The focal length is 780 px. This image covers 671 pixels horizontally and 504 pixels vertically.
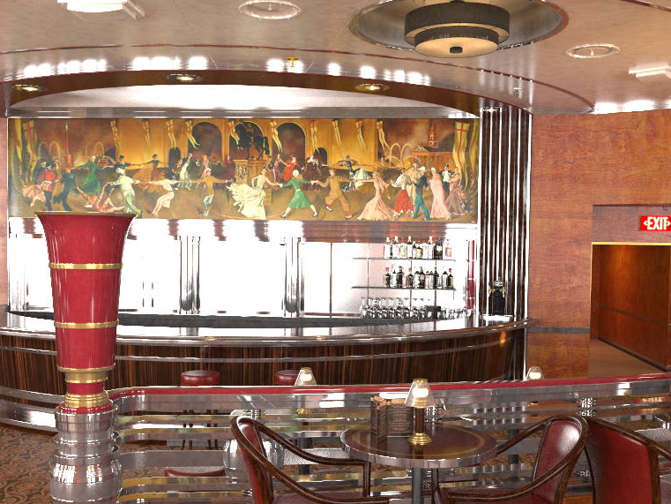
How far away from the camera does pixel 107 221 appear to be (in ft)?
9.76

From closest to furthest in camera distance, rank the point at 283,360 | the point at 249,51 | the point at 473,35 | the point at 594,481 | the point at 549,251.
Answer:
1. the point at 594,481
2. the point at 473,35
3. the point at 249,51
4. the point at 283,360
5. the point at 549,251

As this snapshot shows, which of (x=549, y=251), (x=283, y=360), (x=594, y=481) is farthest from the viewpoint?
(x=549, y=251)

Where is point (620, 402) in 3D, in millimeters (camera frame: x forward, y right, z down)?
(3899, 1434, 759)

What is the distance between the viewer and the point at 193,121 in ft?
34.1

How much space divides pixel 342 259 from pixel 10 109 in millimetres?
4862

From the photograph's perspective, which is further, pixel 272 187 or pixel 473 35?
pixel 272 187

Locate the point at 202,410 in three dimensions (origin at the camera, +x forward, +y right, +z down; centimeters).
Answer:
(746, -127, 152)

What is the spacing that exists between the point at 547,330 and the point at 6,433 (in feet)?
20.6

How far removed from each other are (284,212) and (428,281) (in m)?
2.09

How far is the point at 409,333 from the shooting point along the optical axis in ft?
25.5

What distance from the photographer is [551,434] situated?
3341 millimetres

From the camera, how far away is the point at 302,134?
10253 millimetres

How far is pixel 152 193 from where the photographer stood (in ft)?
34.3

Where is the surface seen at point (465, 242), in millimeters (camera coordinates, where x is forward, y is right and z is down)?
(10263, 1715, -126)

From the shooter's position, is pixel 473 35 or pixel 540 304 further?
pixel 540 304

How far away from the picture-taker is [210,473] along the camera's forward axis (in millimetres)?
3912

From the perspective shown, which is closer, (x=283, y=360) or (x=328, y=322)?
(x=283, y=360)

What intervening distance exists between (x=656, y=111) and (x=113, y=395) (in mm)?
7938

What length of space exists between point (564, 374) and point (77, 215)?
26.1ft

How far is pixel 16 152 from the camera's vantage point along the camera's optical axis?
1061cm

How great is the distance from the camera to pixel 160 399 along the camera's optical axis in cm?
340

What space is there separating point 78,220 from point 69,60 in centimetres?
504
